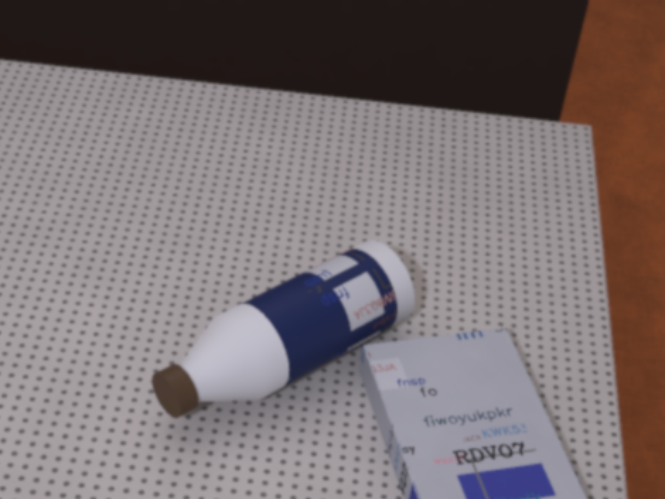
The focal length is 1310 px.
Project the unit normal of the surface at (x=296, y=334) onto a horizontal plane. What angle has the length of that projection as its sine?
45 deg
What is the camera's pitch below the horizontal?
41 deg
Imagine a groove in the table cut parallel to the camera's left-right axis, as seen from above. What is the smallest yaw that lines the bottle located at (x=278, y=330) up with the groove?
40 deg
